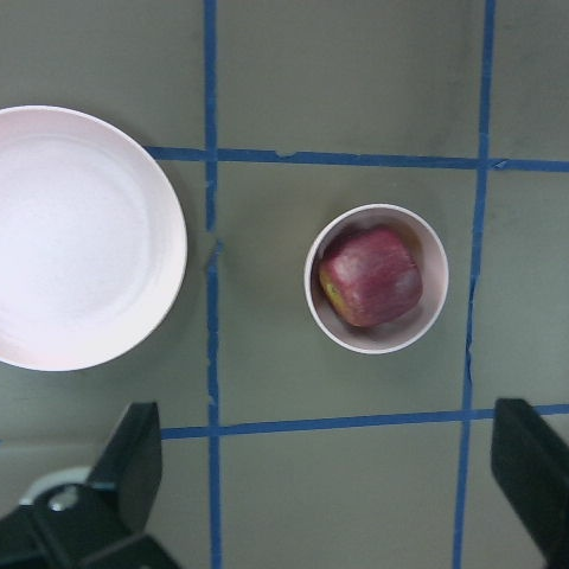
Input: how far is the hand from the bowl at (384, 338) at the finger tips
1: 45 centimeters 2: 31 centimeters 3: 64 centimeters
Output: 2
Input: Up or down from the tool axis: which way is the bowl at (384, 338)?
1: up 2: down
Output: 2
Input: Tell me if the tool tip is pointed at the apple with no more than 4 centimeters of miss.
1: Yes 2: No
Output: 2
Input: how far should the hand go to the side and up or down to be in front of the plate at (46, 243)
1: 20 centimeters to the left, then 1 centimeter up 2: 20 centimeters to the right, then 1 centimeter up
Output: 1
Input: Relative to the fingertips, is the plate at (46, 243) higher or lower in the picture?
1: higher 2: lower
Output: 1
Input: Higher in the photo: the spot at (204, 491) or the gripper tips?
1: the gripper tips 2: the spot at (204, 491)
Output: 1
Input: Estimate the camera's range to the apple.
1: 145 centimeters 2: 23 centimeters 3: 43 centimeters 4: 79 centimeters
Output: 3
